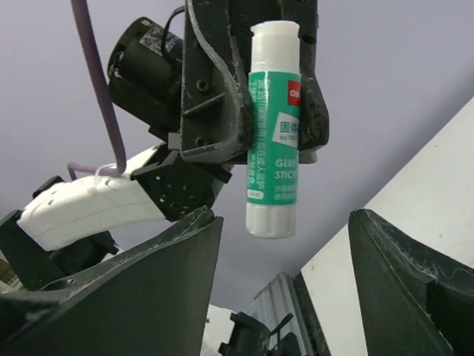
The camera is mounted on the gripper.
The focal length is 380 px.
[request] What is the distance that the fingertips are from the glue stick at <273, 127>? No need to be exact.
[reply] approx 0.04 metres
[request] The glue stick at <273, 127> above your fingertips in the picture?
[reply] yes
